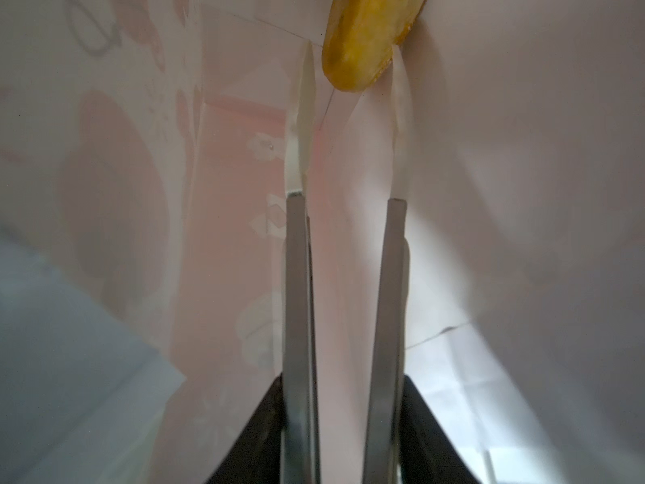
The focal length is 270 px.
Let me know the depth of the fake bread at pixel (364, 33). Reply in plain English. I'd say 5.7 in.
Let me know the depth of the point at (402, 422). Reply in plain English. I'd say 3.1 in.
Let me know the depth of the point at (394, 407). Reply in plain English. I'd say 3.1 in.
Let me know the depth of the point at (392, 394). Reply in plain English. I'd say 3.1 in.
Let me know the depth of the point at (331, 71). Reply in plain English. I'd say 6.6 in.
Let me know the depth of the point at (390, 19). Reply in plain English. I'd say 5.4 in.
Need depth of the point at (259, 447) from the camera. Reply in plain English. Depth: 2.6 in.
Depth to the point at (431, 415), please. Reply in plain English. The camera is 2.9 in from the point at (431, 415).
